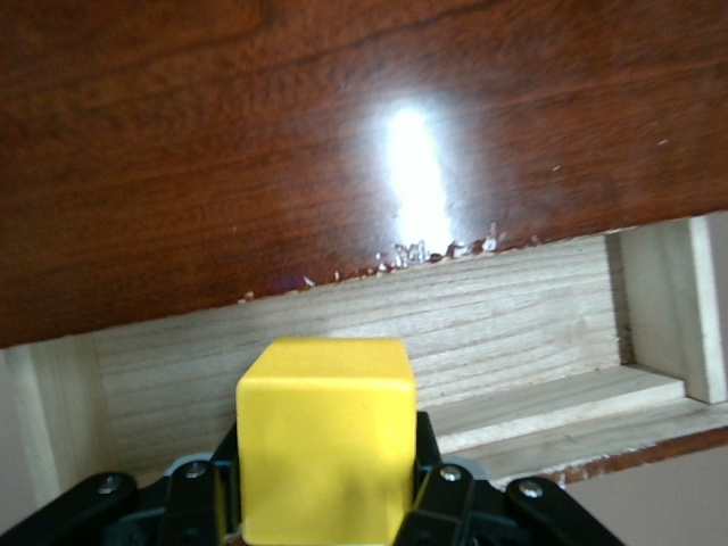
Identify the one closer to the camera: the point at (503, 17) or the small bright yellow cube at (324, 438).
The small bright yellow cube at (324, 438).
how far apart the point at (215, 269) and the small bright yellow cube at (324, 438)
6.7 centimetres.
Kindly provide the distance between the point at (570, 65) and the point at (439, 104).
5.4 centimetres.
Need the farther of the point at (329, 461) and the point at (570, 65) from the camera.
The point at (570, 65).
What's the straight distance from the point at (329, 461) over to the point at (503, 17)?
16.3 centimetres.
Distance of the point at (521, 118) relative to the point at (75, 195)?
15.7 centimetres.
